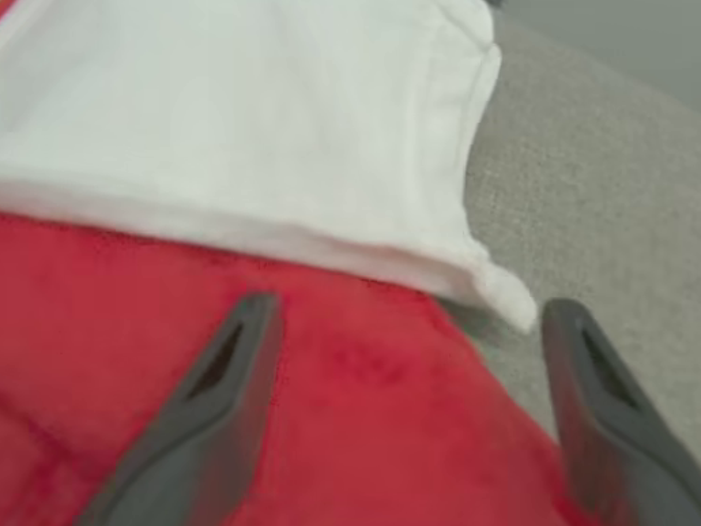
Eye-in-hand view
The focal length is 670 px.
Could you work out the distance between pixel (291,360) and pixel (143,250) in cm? ~3.0 cm
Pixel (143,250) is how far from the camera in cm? ~11.3 cm
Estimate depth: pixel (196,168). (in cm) ~11.4 cm
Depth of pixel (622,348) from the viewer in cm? ~15.3 cm
